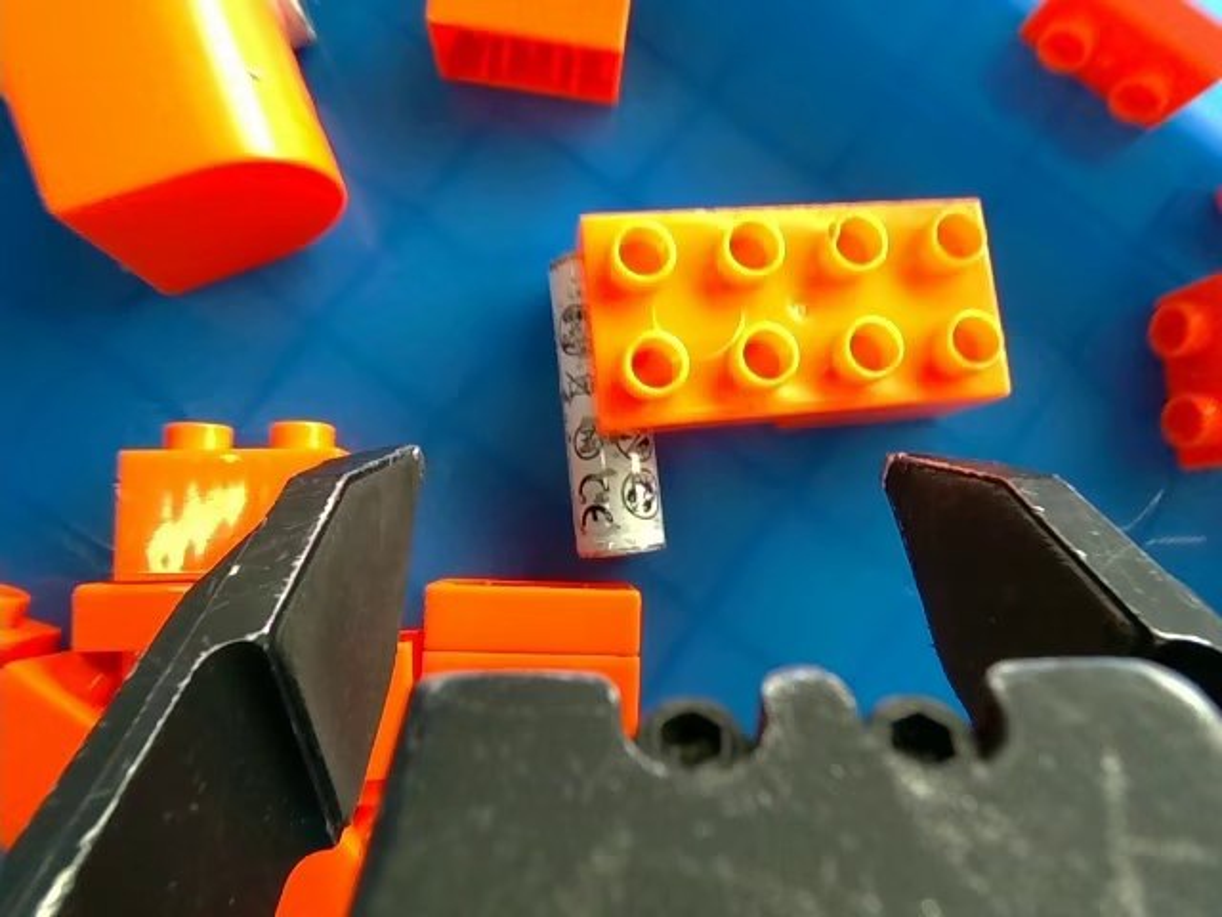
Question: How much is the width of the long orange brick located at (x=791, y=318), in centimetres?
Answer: 2.9 centimetres

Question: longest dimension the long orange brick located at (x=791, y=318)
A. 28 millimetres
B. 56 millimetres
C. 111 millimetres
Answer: B

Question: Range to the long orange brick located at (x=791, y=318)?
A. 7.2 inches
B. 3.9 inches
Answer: B

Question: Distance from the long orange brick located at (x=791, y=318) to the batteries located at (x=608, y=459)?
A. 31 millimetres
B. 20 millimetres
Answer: A

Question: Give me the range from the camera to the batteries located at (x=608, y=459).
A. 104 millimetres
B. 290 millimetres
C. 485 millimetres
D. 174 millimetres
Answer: A

